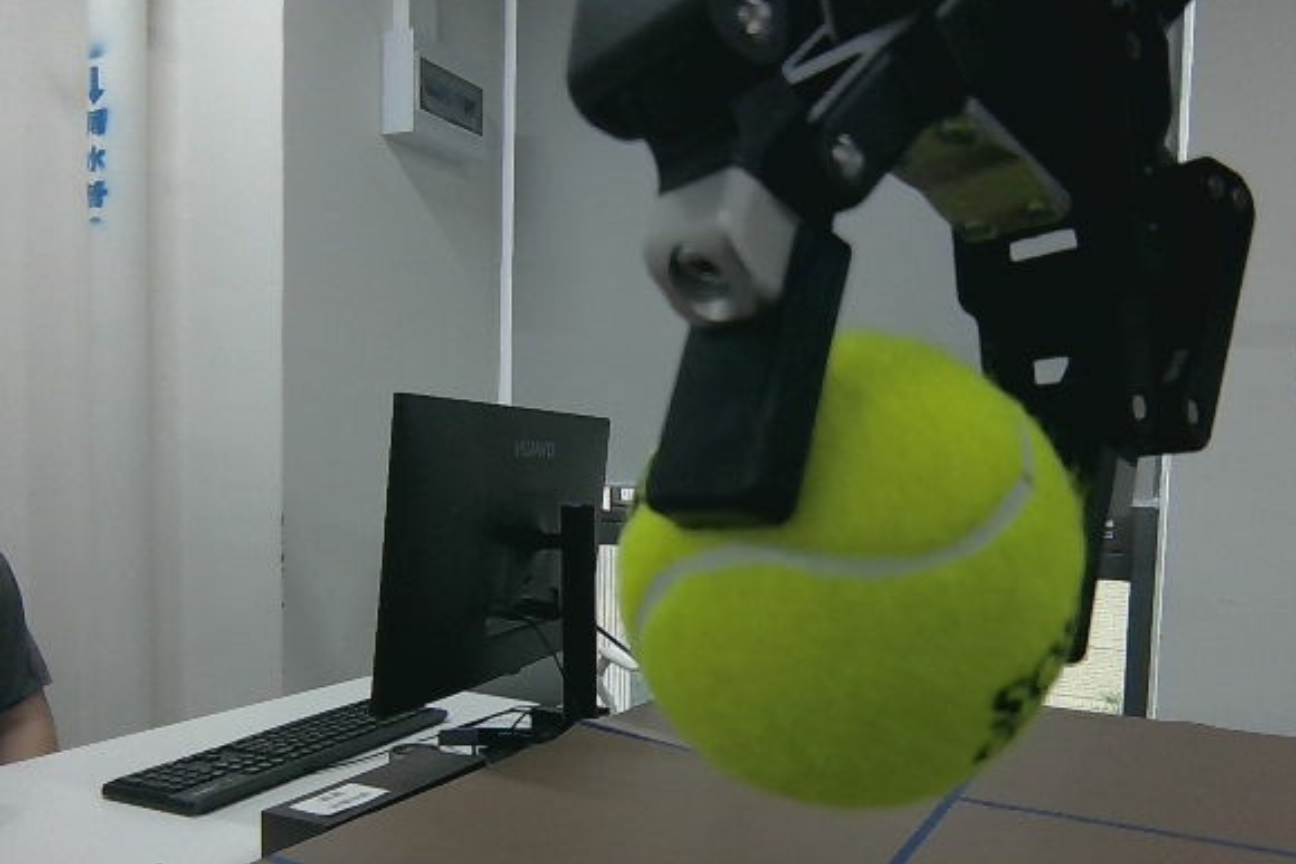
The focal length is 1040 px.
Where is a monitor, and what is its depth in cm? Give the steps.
Location: (488, 570)
Opposite edges: (483, 680), (499, 404)
Size in pixels = √((499 - 483)² + (680 - 404)²) = 276 px
Real size ≈ 30.7 cm
Depth = focal length × real size / size in pixels = 1040 × 30.7 / 276 = 115.7 cm
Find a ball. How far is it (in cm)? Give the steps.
Location: (852, 653)
Opposite edges: (689, 740), (1044, 437)
Size in pixels = √((1044 - 689)² + (740 - 437)²) = 467 px
Real size ≈ 6.0 cm
Depth = focal length × real size / size in pixels = 1040 × 6.0 / 467 = 13.4 cm
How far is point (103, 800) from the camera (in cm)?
111.1
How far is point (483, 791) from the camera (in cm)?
88.4
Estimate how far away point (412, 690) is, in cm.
102.8
